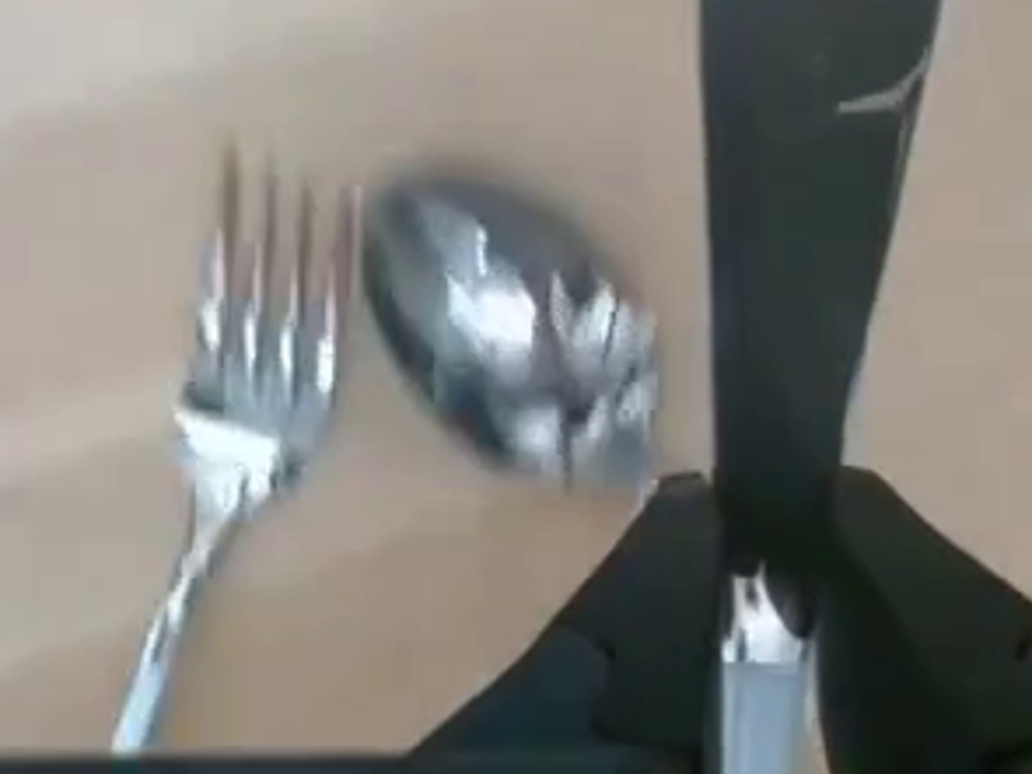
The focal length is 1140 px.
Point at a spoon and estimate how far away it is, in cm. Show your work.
Location: (516, 330)
Edge pixels: (510, 190), (510, 471)
Apparent span = 471 - 190 = 281 px
Real span: about 4.9 cm
Depth = focal length * real span / apparent span = 1140 * 4.9 / 281 = 19.9 cm
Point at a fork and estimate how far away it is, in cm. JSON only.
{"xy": [267, 334], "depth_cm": 20.2}
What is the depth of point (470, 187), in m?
0.198
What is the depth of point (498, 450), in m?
0.195
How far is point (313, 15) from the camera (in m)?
0.203
